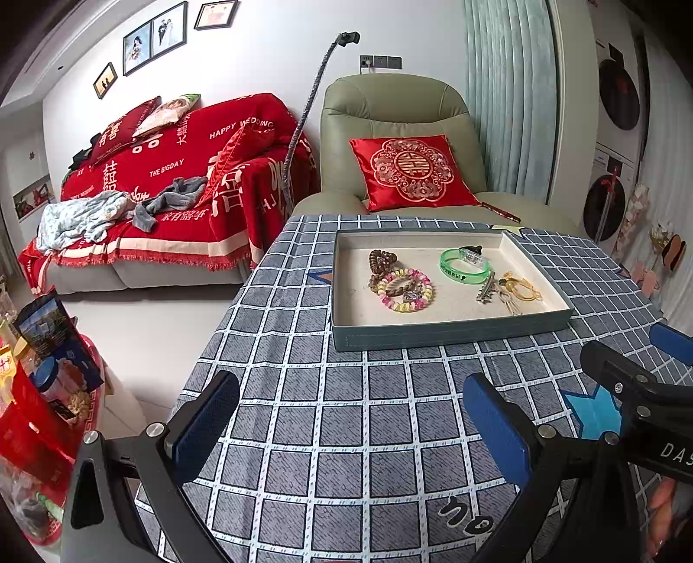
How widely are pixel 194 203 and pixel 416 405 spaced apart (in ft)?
3.833

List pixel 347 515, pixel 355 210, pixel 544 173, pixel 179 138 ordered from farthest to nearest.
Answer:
pixel 179 138, pixel 544 173, pixel 355 210, pixel 347 515

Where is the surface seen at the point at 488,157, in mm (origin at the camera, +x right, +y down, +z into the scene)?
(740, -740, 1148)

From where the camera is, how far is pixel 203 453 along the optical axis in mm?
70

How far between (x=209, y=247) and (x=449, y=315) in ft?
2.976

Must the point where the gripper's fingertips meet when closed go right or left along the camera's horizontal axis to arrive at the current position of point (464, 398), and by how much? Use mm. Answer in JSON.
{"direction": "right", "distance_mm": 51}

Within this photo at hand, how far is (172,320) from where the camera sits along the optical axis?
1.124m

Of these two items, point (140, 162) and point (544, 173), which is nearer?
point (544, 173)

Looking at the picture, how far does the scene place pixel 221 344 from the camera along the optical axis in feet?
0.891

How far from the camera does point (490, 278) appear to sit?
327mm

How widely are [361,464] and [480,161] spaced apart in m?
1.335

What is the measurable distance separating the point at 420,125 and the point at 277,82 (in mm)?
980

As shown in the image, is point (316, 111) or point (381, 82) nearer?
point (381, 82)

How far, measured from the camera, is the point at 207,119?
3.809 ft

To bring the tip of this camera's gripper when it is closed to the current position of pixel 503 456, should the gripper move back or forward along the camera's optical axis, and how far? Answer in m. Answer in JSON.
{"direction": "back", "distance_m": 0.065}

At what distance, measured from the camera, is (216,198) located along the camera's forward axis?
796 mm

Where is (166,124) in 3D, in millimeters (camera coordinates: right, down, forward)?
(-1134, -1069, 1107)

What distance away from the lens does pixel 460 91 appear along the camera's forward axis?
1229 millimetres

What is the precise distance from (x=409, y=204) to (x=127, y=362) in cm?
139.9

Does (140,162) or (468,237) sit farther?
(140,162)

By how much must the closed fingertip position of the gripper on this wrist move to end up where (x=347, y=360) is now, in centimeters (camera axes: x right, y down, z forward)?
(-0.2, 2.7, 12.3)

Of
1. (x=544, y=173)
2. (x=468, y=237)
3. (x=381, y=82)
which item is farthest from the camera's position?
(x=381, y=82)

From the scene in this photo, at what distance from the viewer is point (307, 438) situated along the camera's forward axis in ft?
0.627

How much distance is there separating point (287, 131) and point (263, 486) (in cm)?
156.9

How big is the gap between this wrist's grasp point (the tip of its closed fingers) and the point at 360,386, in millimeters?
109

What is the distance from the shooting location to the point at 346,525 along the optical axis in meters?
0.133

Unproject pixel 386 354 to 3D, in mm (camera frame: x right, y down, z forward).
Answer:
(37, 57, 258)
